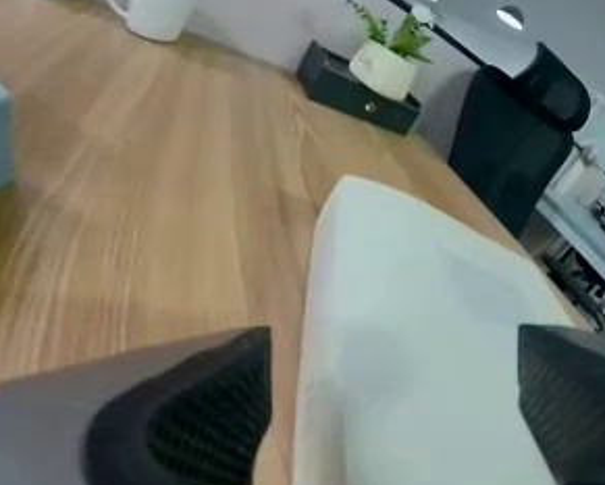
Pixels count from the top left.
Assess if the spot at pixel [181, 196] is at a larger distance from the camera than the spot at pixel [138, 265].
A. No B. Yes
B

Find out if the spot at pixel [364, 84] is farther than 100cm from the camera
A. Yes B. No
B

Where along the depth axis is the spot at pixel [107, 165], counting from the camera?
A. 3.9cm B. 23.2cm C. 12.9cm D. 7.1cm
B

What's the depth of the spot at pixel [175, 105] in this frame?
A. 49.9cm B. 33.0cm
B

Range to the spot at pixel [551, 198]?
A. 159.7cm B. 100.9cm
B

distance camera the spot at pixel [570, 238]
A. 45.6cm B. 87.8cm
B

